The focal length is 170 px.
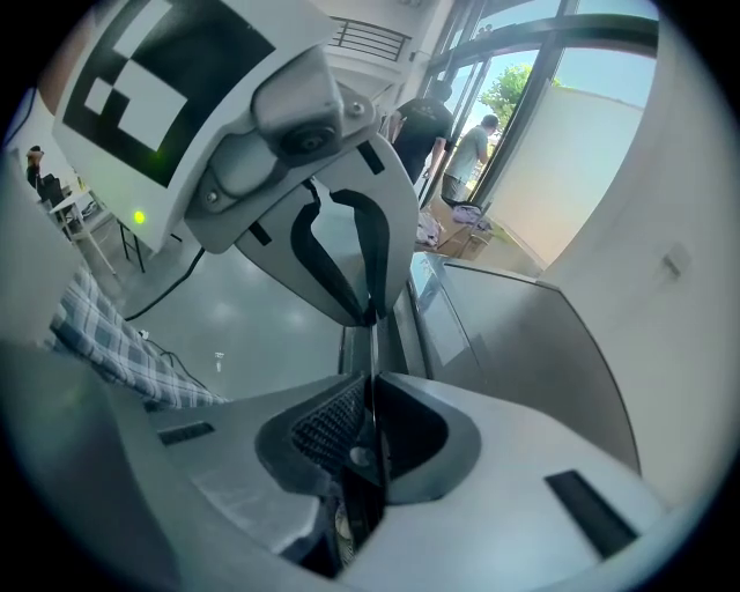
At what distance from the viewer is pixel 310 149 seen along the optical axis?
72 mm

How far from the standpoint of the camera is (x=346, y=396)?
0.07 meters

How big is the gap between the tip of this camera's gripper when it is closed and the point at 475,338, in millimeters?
116

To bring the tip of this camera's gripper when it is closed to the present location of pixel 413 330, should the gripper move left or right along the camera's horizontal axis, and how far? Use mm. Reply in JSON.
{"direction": "right", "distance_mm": 44}

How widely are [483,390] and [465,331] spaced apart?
0.186 feet

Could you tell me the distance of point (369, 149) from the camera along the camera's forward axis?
3.50 inches

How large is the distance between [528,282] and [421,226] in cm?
97.8

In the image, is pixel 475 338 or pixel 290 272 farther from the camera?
pixel 475 338

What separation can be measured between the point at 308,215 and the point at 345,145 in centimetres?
4.9

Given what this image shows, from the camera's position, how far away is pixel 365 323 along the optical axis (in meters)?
0.14

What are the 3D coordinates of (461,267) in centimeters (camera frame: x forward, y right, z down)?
(23.3, 12.8, -3.3)

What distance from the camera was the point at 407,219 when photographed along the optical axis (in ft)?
0.37

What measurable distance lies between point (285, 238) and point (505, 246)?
1491mm

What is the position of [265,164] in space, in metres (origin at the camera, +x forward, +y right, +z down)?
(0.069, -0.054, -0.064)

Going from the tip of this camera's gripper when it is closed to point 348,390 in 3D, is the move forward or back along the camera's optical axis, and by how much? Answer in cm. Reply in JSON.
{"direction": "back", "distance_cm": 3.7}

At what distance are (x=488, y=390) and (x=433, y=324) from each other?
7.4 centimetres

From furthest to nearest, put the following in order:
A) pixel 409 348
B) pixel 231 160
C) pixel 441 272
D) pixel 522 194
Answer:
pixel 522 194, pixel 441 272, pixel 409 348, pixel 231 160

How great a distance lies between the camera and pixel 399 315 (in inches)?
6.36

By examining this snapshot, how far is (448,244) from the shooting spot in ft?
3.52

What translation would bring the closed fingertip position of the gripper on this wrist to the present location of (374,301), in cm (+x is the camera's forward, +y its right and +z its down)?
(2.9, 0.8, -4.5)

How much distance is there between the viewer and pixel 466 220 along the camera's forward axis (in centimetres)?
101.3

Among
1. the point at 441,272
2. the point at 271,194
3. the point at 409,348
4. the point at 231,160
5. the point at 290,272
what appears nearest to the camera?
the point at 231,160

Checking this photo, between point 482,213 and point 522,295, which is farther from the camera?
point 482,213

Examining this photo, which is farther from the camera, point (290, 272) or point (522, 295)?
point (522, 295)

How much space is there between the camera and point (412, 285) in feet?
0.60

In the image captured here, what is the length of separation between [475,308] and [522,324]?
8.4 centimetres

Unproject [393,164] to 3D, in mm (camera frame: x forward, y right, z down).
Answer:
(96, 13, -79)
